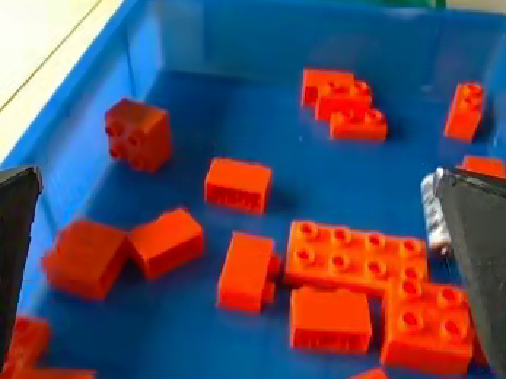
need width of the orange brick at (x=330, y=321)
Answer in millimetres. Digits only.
30

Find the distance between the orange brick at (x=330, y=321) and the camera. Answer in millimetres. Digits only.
215

